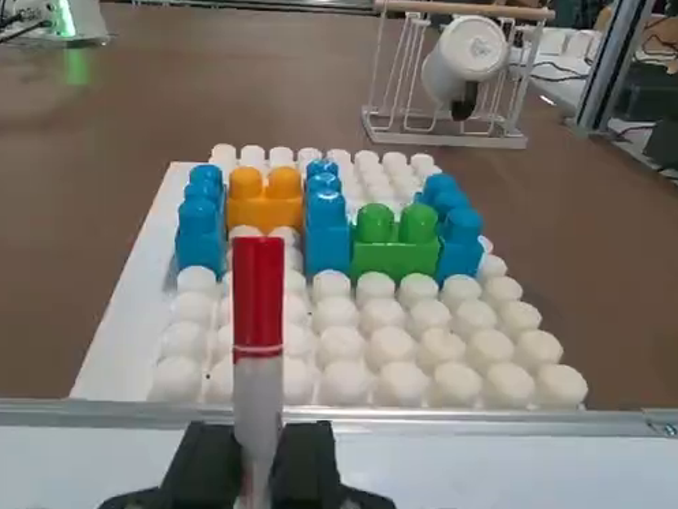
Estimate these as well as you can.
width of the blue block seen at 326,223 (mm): 32
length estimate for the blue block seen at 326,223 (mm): 55
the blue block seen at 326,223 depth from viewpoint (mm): 370
